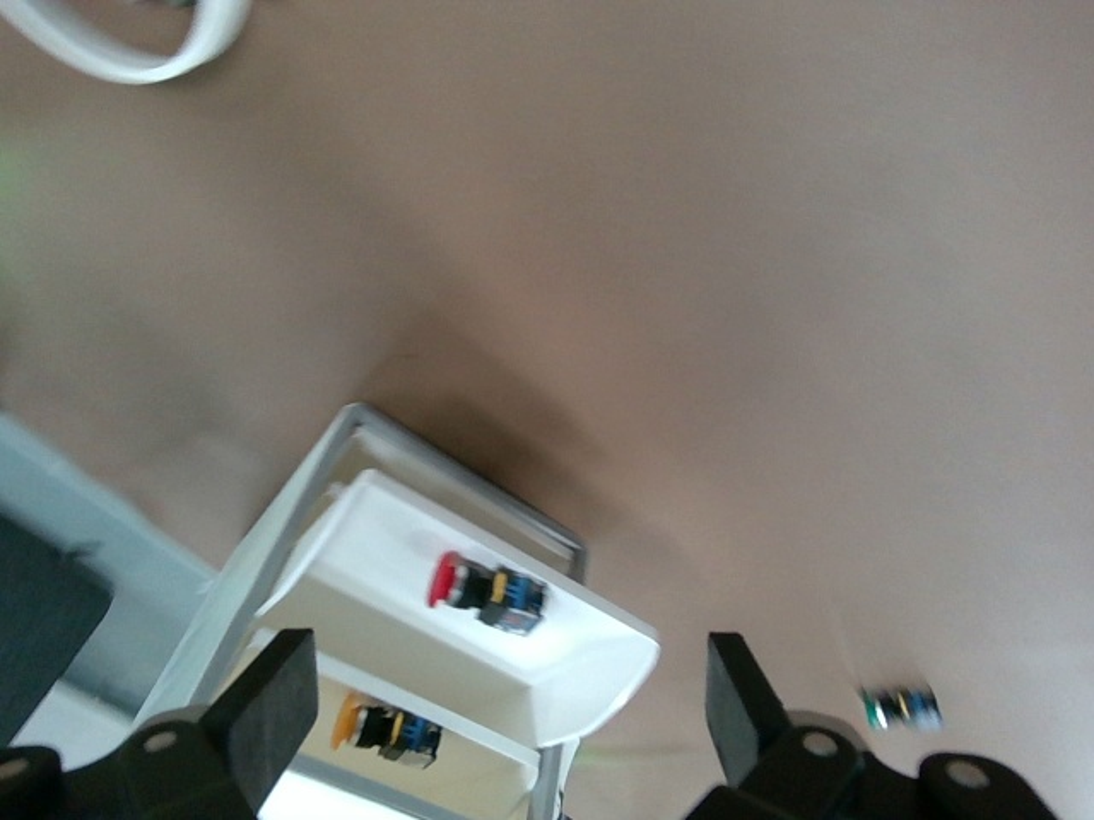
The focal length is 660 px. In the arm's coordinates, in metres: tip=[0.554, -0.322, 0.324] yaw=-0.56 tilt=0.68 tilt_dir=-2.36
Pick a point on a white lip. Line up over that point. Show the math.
White lip: at (214, 33)
Spot straight below the gripper: (626, 158)
Gap right in the image ≈ -0.238 m
Gap up in the image ≈ 0.068 m
Image right, in the arm's axes = (cos(yaw), sin(yaw)) = (cos(-0.56), sin(-0.56)) = (0.847, -0.531)
Image up, in the arm's axes = (-sin(yaw), cos(yaw)) = (0.531, 0.847)
Move = gap right * image right + gap up * image up = -0.238 * (0.847, -0.531) + 0.068 * (0.531, 0.847) = (-0.165, 0.184) m
New position = tip + move = (0.554, -0.322) + (-0.165, 0.184) = (0.389, -0.138) m
Distance to move = sqrt((-0.165)^2 + 0.184^2) = 0.247 m
Lined up already (within 0.02 m)? 0.247 >= 0.02, so no
